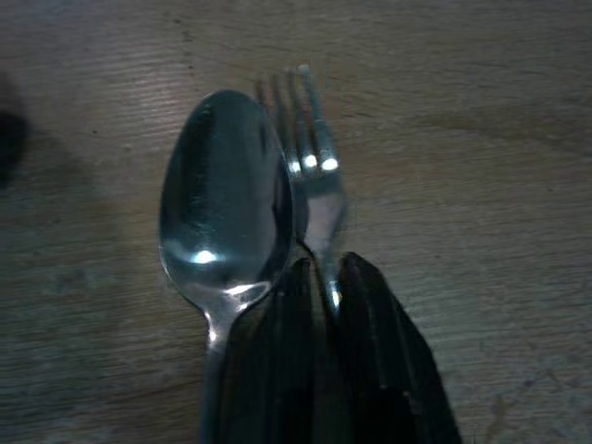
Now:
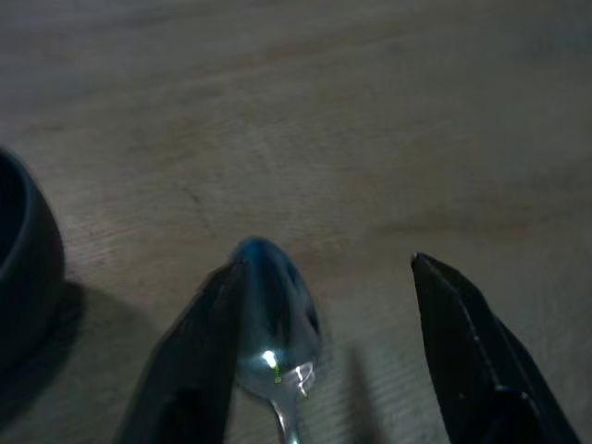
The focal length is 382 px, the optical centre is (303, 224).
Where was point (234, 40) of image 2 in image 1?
out of view
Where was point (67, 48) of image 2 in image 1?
out of view
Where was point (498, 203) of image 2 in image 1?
out of view
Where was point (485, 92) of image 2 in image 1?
out of view
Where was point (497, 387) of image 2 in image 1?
on the gripper
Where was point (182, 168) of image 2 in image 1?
out of view
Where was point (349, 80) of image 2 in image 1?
out of view
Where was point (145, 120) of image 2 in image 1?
out of view
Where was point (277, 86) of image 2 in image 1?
out of view
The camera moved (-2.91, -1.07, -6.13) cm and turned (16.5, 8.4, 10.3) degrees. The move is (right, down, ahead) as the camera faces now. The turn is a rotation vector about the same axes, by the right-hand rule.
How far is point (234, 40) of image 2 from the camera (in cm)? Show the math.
In image 1: out of view, so can't triangulate
Depth by eye ≈ 29.4 cm
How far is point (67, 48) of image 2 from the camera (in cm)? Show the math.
In image 1: out of view, so can't triangulate
Depth by eye ≈ 28.5 cm
